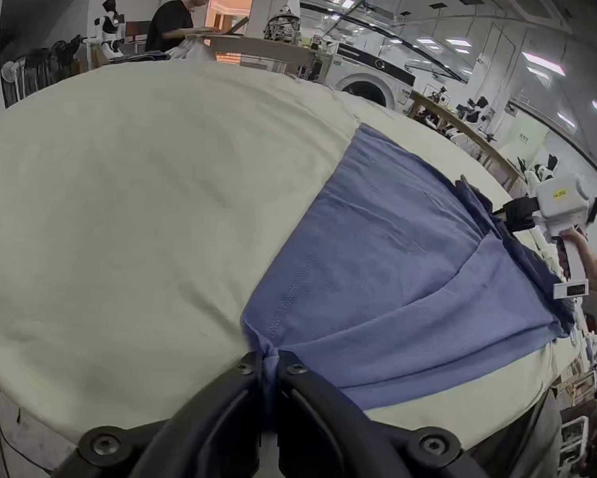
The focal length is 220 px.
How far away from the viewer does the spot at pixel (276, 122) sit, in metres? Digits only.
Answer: 0.296
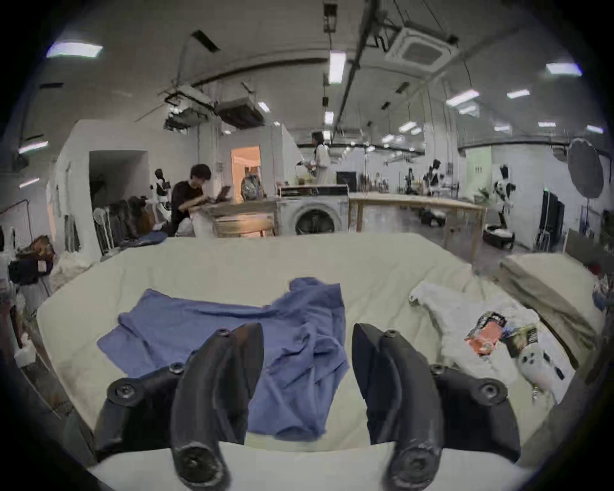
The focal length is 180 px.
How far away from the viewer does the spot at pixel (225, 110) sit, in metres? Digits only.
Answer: 4.080
